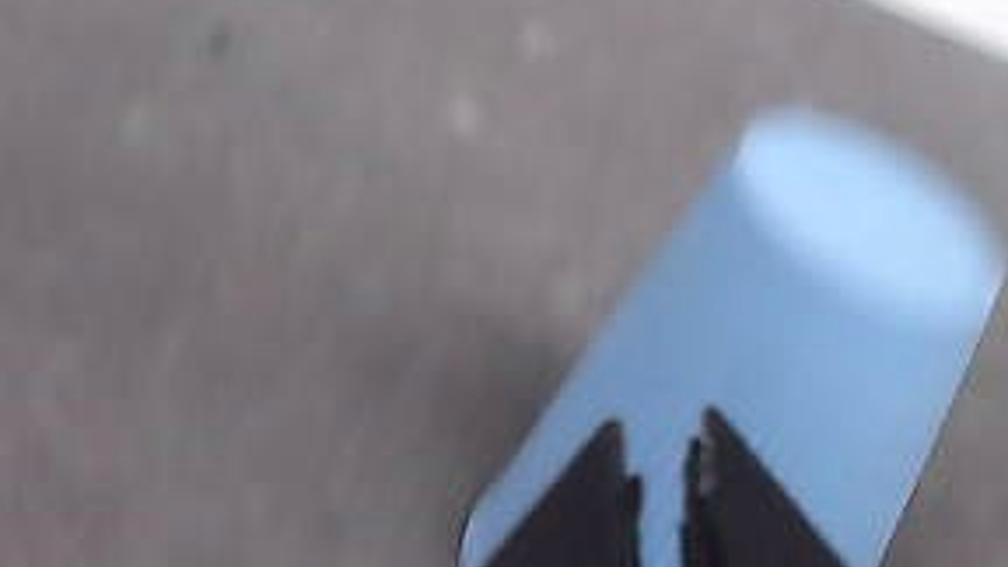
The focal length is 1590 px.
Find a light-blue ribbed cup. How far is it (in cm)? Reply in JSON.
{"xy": [813, 302], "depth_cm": 28.0}
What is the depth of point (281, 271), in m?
0.395
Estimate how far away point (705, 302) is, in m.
0.293
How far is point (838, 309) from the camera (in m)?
0.278
